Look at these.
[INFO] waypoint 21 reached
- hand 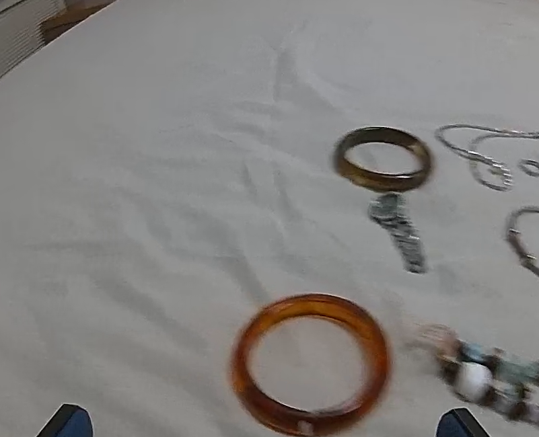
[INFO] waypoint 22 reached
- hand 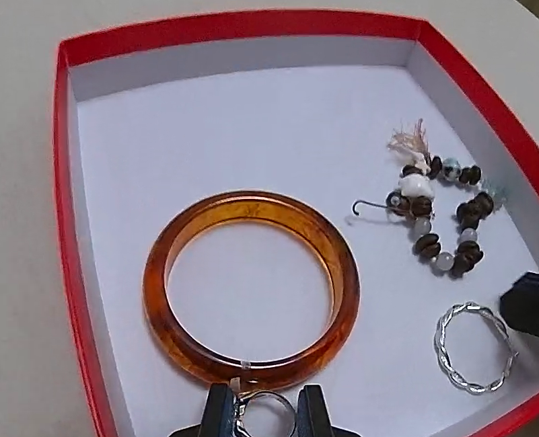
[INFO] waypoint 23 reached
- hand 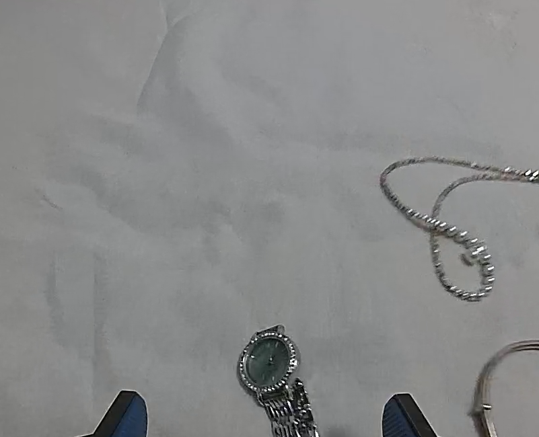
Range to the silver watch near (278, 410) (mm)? 139
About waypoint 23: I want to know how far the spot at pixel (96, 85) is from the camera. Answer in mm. 281
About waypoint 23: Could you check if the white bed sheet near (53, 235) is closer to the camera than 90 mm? No.
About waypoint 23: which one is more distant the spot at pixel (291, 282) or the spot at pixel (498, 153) spot at pixel (498, 153)
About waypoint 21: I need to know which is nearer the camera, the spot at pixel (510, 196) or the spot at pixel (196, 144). spot at pixel (510, 196)
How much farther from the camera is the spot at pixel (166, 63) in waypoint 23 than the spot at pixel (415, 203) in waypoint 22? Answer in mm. 123
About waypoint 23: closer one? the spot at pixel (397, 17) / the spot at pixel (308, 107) spot at pixel (308, 107)
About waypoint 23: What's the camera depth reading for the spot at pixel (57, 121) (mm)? 253
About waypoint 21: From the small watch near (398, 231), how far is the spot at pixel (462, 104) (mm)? 215
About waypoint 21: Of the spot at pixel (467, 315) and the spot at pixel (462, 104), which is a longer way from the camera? spot at pixel (462, 104)
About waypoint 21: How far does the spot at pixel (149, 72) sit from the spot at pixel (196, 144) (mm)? 222
